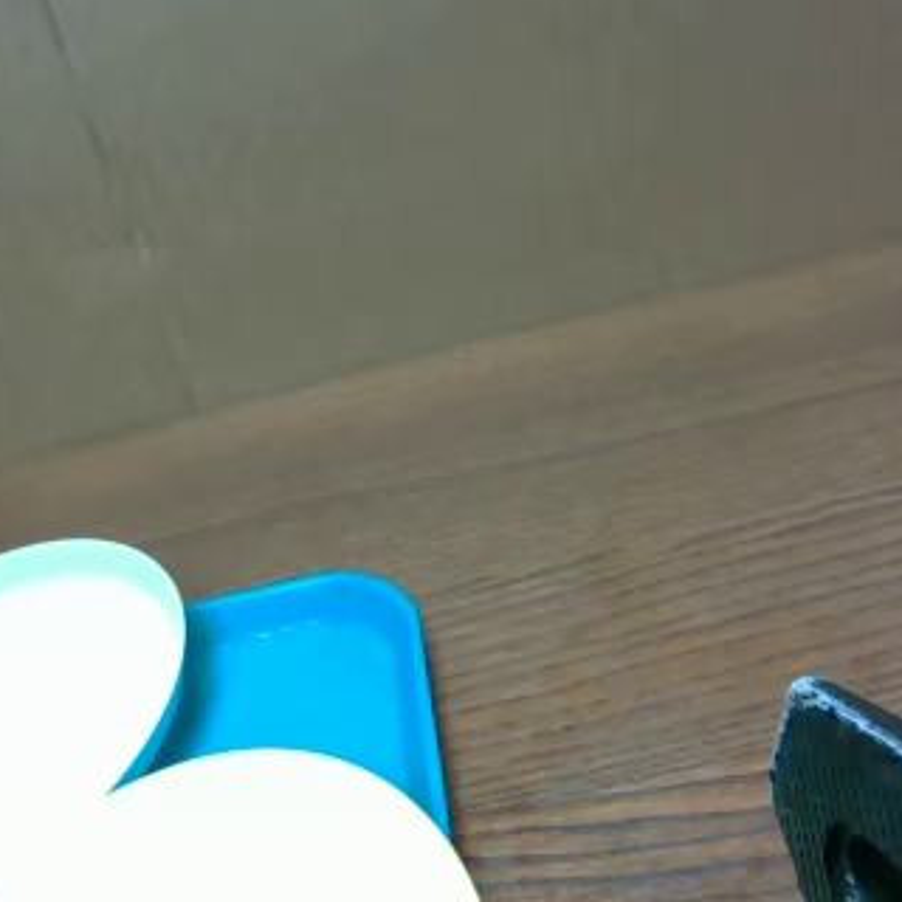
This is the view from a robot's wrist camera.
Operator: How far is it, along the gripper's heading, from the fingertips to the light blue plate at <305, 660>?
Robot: 22.9 centimeters
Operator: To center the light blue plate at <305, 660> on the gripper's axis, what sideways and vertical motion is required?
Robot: Left by 1.3 centimeters, down by 19.0 centimeters
